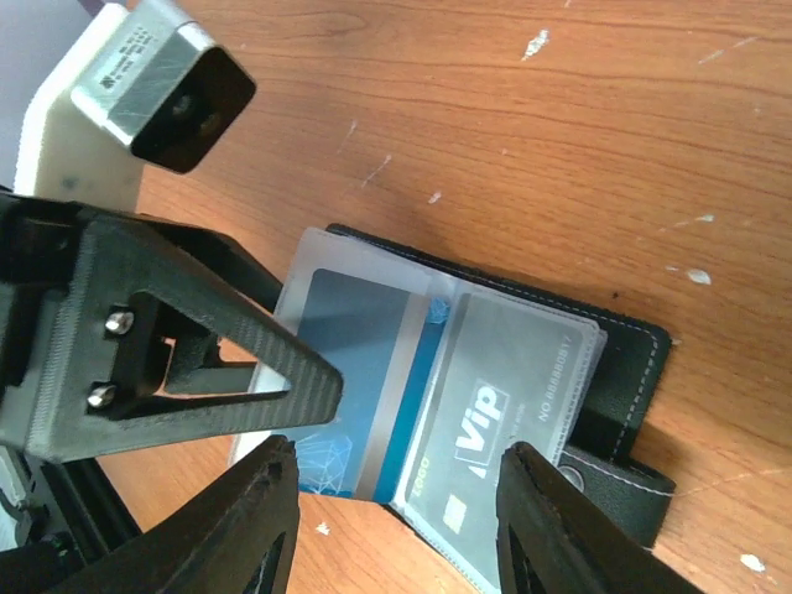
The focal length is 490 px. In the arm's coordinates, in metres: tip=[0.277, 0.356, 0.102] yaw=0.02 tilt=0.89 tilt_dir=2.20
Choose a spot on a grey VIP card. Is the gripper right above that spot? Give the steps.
Grey VIP card: at (514, 396)
Going straight down, the gripper lands at: (532, 436)
Offset right in the image ≈ -0.006 m
Offset up in the image ≈ 0.012 m
Image right, in the arm's axes = (cos(yaw), sin(yaw)) = (cos(0.02), sin(0.02)) = (1.000, 0.020)
Image up, in the arm's axes = (-sin(yaw), cos(yaw)) = (-0.020, 1.000)
Move = offset right × image right + offset up × image up = -0.006 × (1.000, 0.020) + 0.012 × (-0.020, 1.000) = (-0.006, 0.012) m
Goal = tip + move = (0.277, 0.356) + (-0.006, 0.012) = (0.271, 0.368) m
Distance to move = √((-0.006)² + 0.012²) = 0.013 m
Lined up (within 0.02 m)? 0.013 < 0.02, so yes
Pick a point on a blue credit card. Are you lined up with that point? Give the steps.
Blue credit card: at (360, 359)
Going straight down, the gripper lands at: (532, 436)
Offset right in the image ≈ -0.055 m
Offset up in the image ≈ 0.026 m
Image right, in the arm's axes = (cos(yaw), sin(yaw)) = (cos(0.02), sin(0.02)) = (1.000, 0.020)
Image up, in the arm's axes = (-sin(yaw), cos(yaw)) = (-0.020, 1.000)
Move = offset right × image right + offset up × image up = -0.055 × (1.000, 0.020) + 0.026 × (-0.020, 1.000) = (-0.056, 0.025) m
Goal = tip + move = (0.277, 0.356) + (-0.056, 0.025) = (0.221, 0.381) m
Distance to move = √((-0.056)² + 0.025²) = 0.061 m
Lined up (within 0.02 m)? 0.061 ≥ 0.02, so no
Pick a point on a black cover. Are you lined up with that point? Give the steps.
Black cover: at (631, 359)
Going straight down, the gripper lands at: (532, 436)
Offset right in the image ≈ 0.027 m
Offset up in the image ≈ 0.023 m
Image right, in the arm's axes = (cos(yaw), sin(yaw)) = (cos(0.02), sin(0.02)) = (1.000, 0.020)
Image up, in the arm's axes = (-sin(yaw), cos(yaw)) = (-0.020, 1.000)
Move = offset right × image right + offset up × image up = 0.027 × (1.000, 0.020) + 0.023 × (-0.020, 1.000) = (0.027, 0.024) m
Goal = tip + move = (0.277, 0.356) + (0.027, 0.024) = (0.304, 0.380) m
Distance to move = √(0.027² + 0.024²) = 0.036 m
Lined up (within 0.02 m)? 0.036 ≥ 0.02, so no
